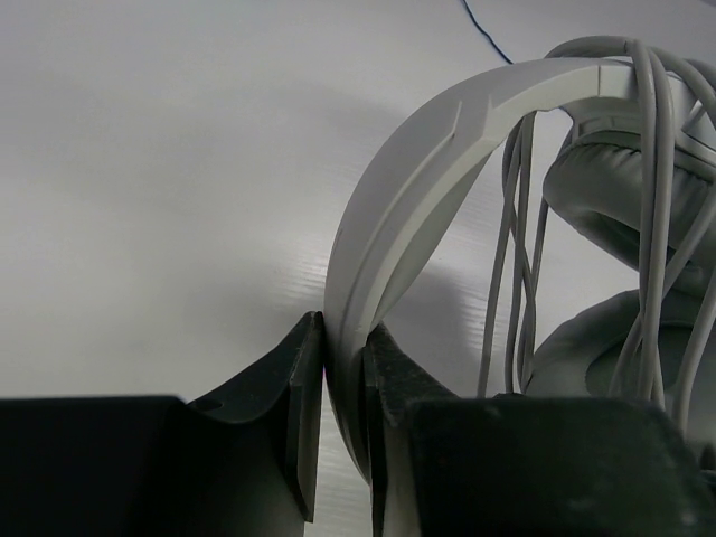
is the wide white headband seen at <424, 168> more distant from the lens than pixel <187, 135>
(A) No
(B) Yes
(A)
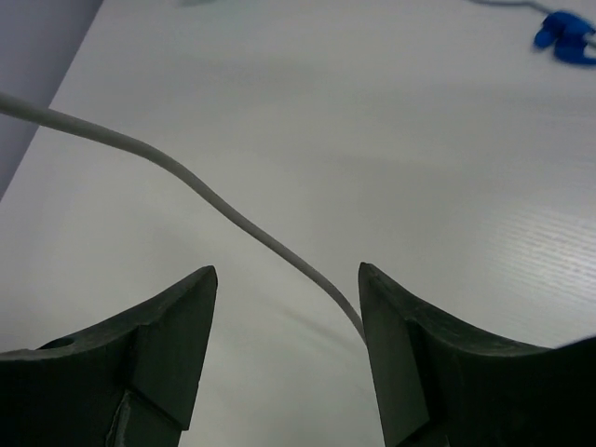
is pixel <33, 70> more distant from the lens than pixel <131, 360>
(A) No
(B) Yes
(B)
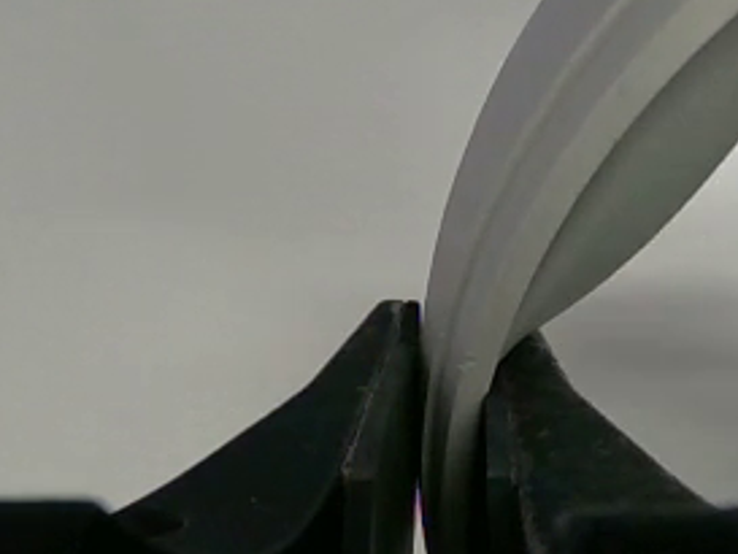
is pixel <296, 422> more distant from the lens than pixel <144, 382>
(A) Yes
(B) No
(B)
